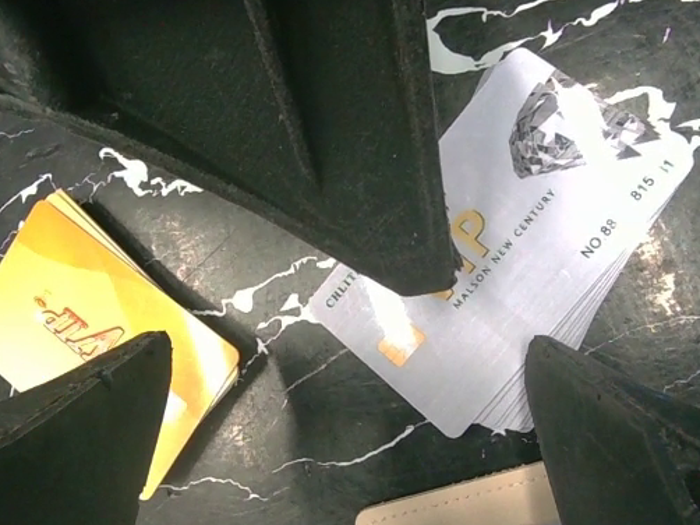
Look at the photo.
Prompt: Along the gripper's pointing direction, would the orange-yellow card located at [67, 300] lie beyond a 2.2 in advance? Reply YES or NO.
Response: NO

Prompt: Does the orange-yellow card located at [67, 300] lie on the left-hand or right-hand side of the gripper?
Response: My answer: left.

